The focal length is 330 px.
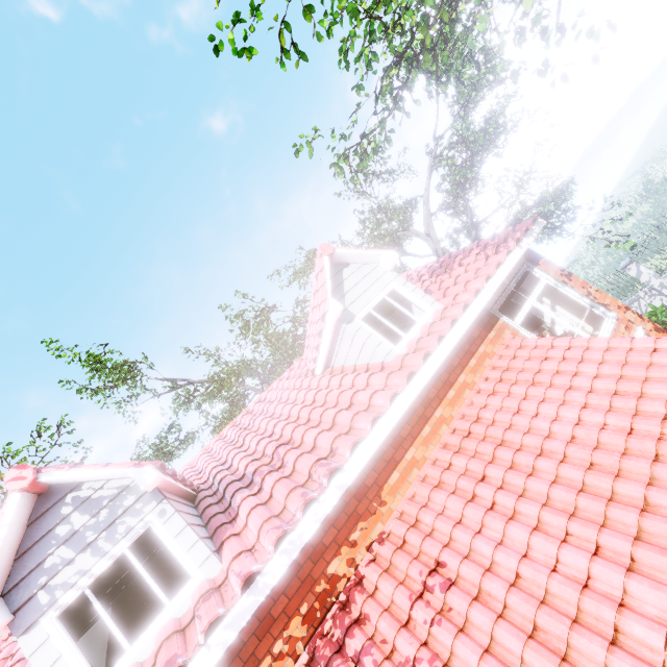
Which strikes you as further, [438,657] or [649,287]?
[649,287]

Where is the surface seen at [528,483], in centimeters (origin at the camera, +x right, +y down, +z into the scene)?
(254, 194, 433)

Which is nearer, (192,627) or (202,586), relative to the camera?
(192,627)

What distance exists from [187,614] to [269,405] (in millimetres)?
4995

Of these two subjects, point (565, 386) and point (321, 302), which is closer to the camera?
point (565, 386)

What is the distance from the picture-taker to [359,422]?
204 inches

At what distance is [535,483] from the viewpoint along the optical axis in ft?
14.0

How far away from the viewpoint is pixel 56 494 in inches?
178

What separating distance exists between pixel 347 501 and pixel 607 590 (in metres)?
3.00

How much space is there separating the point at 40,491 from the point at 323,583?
3.98 metres

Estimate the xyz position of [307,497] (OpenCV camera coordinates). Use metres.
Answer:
(-0.33, 2.12, 4.32)

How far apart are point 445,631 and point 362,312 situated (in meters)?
4.92

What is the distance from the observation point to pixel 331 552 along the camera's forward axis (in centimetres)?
462

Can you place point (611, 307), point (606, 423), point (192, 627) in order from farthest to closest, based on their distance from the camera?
point (611, 307)
point (606, 423)
point (192, 627)

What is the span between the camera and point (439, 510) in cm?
470

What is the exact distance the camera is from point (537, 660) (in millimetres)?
3012

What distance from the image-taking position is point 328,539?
4.70 meters

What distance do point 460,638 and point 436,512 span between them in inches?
55.6

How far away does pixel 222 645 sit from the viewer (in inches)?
139

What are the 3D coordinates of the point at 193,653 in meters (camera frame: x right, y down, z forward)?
(-1.45, 3.32, 3.45)

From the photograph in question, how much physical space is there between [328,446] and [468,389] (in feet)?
9.56

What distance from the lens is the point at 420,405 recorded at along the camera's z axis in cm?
595

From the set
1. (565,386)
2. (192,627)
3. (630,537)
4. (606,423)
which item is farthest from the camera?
(565,386)
